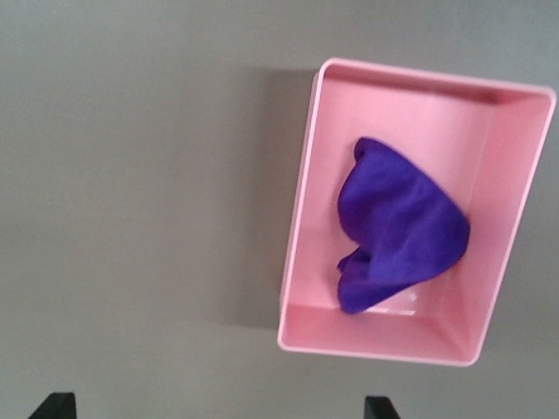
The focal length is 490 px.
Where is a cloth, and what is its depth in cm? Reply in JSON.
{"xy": [399, 228], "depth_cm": 57.9}
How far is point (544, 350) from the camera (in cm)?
68.9
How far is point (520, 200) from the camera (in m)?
0.511
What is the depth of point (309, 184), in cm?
60.2
